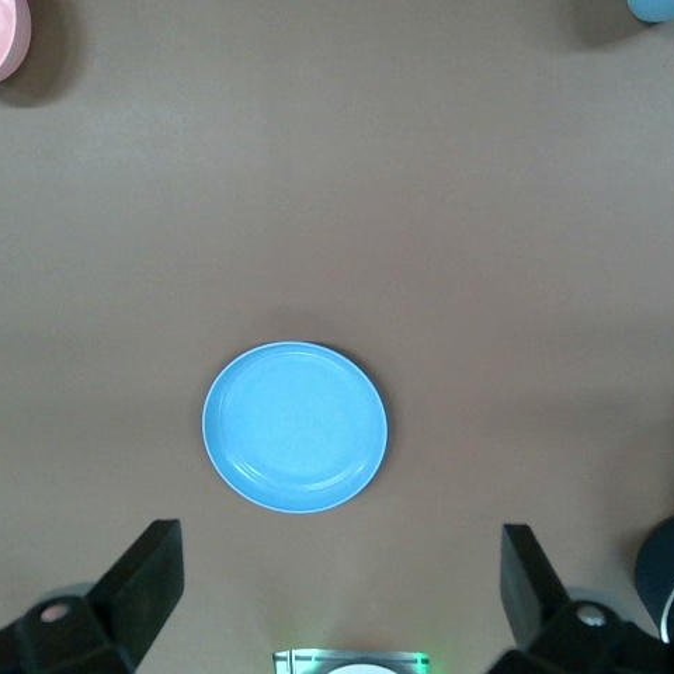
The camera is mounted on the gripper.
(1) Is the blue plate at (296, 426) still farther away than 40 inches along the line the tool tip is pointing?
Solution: no
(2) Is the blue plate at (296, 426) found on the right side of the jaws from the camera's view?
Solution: no
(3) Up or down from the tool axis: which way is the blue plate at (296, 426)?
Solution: down
